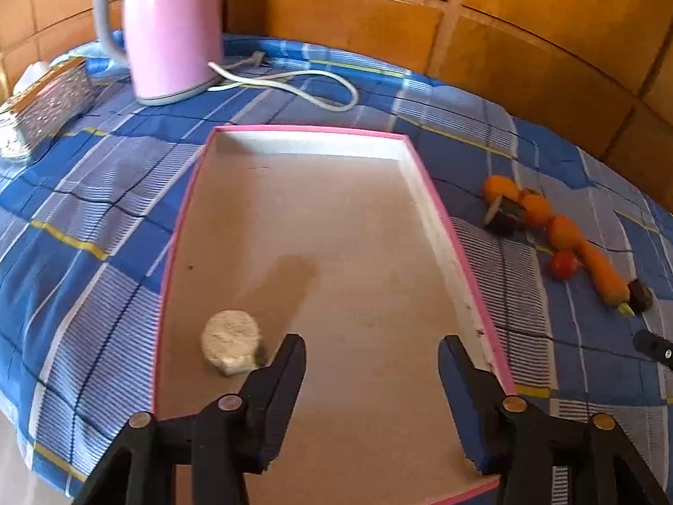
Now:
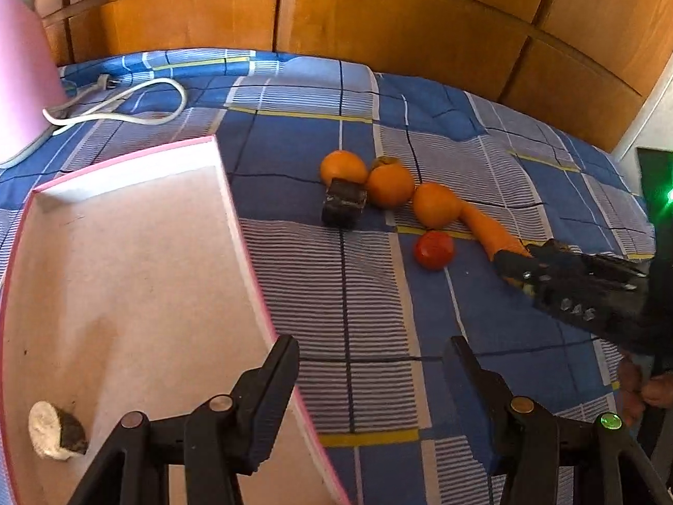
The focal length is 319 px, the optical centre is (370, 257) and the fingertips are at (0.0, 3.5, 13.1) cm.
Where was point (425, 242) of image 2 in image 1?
[558, 260]
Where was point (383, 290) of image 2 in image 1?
[529, 286]
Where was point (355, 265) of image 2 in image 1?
[511, 264]
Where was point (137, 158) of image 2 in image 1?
[326, 133]
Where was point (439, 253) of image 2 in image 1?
[565, 270]
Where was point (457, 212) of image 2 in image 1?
[578, 243]
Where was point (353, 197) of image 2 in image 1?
[515, 213]
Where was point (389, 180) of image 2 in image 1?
[535, 207]
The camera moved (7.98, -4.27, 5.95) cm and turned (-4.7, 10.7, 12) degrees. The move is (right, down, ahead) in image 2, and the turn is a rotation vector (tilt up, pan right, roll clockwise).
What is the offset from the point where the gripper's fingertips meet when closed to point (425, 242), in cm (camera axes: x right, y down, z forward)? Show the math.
Match in image 1: (558, 260)
Lens distortion: too large to triangulate
Estimated depth: about 22.7 cm
Right of the camera = (x - centre x) * depth / focal length = (425 - 370) * 22.7 / 319 = 3.9 cm
Down from the camera = (y - centre y) * depth / focal length = (242 - 257) * 22.7 / 319 = -1.1 cm
From the fingertips = (right, down, depth) - fingertips = (3.9, -1.1, 22.7) - (0.0, 3.5, 13.1) = (3.9, -4.6, 9.6) cm
Would the fingertips close on that exact spot? no
